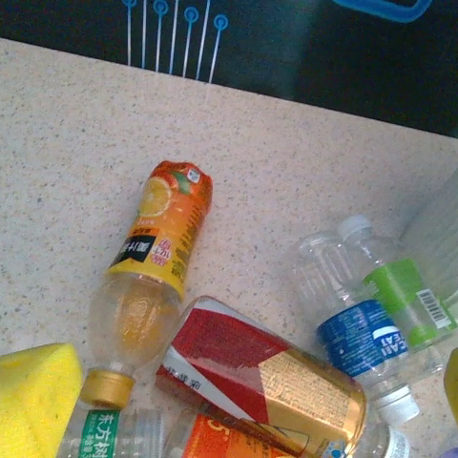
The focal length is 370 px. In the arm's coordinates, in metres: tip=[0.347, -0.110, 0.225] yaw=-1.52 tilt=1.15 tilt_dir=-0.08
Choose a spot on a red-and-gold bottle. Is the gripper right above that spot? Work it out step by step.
Red-and-gold bottle: pixel (266, 367)
Spot straight below the gripper: (185, 448)
Offset right in the picture: about 0.047 m
Offset up in the picture: about 0.049 m
Picture right, in the arm's axes = (cos(yaw), sin(yaw)) = (cos(-1.52), sin(-1.52)) = (0.051, -0.999)
Picture up, in the arm's axes = (-sin(yaw), cos(yaw)) = (0.999, 0.051)
Move = offset right * picture right + offset up * picture up = 0.047 * (0.051, -0.999) + 0.049 * (0.999, 0.051) = (0.051, -0.044) m
Goal = tip + move = (0.347, -0.110) + (0.051, -0.044) = (0.398, -0.154) m
Distance to move = sqrt(0.051^2 + (-0.044)^2) = 0.067 m
Lined up (within 0.02 m)? 0.067 >= 0.02, so no
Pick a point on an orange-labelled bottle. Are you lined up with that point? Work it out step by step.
Orange-labelled bottle: pixel (156, 239)
Spot straight below the gripper: (185, 448)
Offset right in the picture: about -0.040 m
Offset up in the picture: about 0.139 m
Picture right, in the arm's axes = (cos(yaw), sin(yaw)) = (cos(-1.52), sin(-1.52)) = (0.051, -0.999)
Picture up, in the arm's axes = (-sin(yaw), cos(yaw)) = (0.999, 0.051)
Move = offset right * picture right + offset up * picture up = -0.040 * (0.051, -0.999) + 0.139 * (0.999, 0.051) = (0.137, 0.047) m
Goal = tip + move = (0.347, -0.110) + (0.137, 0.047) = (0.484, -0.063) m
Distance to move = sqrt(0.137^2 + 0.047^2) = 0.145 m
Lined up (within 0.02 m)? 0.145 >= 0.02, so no
